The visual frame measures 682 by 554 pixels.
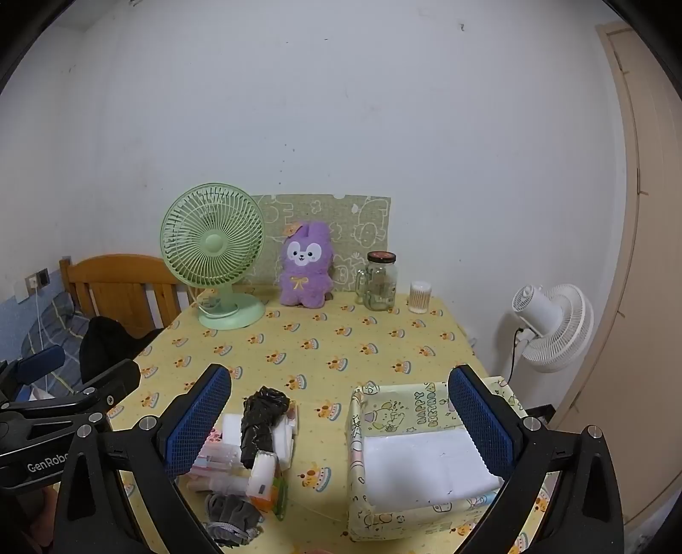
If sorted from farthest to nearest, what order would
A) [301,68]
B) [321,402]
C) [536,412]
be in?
1. [536,412]
2. [301,68]
3. [321,402]

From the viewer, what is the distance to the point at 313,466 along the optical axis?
27.0 cm

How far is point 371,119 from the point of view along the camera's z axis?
58.7 cm

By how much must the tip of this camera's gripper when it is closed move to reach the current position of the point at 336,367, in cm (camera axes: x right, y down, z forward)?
(-0.6, 9.8, 33.0)

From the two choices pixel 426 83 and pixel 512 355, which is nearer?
pixel 426 83

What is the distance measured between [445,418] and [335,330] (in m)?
0.331

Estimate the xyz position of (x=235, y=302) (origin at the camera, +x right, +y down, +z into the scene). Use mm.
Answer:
(-267, 26, 640)

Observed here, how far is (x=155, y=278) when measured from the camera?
0.754 meters

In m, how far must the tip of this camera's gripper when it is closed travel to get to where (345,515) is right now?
0.219

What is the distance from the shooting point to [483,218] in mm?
671

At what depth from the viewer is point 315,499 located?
226mm

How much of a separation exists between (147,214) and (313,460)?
879 mm

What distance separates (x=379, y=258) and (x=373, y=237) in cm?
11.8

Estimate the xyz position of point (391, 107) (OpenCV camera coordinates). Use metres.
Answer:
(0.140, -0.497, 0.568)

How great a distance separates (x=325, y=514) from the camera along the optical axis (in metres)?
0.208

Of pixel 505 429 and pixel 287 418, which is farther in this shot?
pixel 287 418

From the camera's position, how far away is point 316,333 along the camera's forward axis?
56.1 cm

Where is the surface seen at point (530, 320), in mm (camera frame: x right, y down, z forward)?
(543, 80, 600)

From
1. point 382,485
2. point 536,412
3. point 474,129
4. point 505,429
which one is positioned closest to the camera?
point 505,429

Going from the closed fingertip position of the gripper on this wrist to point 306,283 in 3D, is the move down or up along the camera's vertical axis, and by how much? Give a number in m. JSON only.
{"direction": "up", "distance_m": 0.058}

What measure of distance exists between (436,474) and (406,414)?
0.297ft

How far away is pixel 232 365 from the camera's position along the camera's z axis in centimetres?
44.6

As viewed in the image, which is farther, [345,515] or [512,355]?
[512,355]

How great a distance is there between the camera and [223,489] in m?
0.209

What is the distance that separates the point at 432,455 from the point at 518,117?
90.6 cm

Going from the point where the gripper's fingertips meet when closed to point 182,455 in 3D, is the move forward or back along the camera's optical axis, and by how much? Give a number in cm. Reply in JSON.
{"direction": "back", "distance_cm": 7.0}

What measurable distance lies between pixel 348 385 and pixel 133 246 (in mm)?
887
